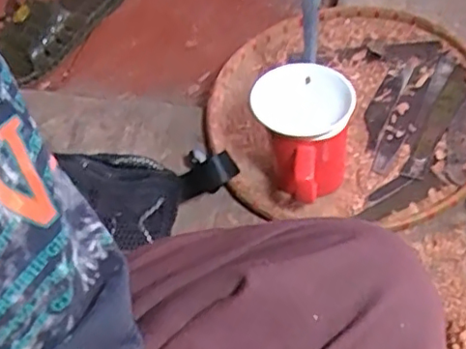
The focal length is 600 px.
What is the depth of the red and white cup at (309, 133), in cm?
55.7
